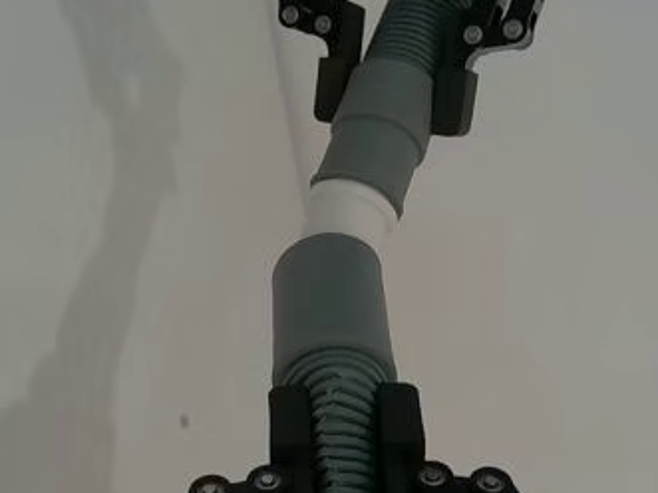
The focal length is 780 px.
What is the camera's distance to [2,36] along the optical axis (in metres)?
0.270

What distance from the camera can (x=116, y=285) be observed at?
0.277 metres

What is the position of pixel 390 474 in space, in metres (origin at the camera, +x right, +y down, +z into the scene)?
(0.012, 0.044, 0.149)

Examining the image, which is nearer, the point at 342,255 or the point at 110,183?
the point at 342,255

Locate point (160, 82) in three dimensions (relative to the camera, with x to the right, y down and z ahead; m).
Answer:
(-0.071, -0.069, 0.335)

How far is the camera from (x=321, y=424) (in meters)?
0.157

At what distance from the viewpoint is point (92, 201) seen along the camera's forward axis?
0.917 feet

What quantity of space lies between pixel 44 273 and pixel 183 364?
0.066 m

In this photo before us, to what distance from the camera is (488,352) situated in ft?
1.531

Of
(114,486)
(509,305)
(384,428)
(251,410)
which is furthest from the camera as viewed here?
(509,305)

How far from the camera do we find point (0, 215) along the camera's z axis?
24.5 centimetres

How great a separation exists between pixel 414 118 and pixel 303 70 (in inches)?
10.26

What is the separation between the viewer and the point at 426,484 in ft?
0.481

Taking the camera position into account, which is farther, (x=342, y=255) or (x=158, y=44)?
(x=158, y=44)

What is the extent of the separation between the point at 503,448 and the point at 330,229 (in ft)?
1.027

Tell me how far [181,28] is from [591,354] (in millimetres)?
288

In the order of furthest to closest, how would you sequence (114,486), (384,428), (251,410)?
(251,410)
(114,486)
(384,428)

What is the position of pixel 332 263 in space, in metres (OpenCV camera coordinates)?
(0.001, 0.004, 0.177)

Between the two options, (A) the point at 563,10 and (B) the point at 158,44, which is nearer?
(B) the point at 158,44

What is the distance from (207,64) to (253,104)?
3.3cm

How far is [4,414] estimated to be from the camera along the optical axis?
223 mm

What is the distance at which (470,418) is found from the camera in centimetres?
45.9

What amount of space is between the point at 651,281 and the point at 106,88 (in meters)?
0.321
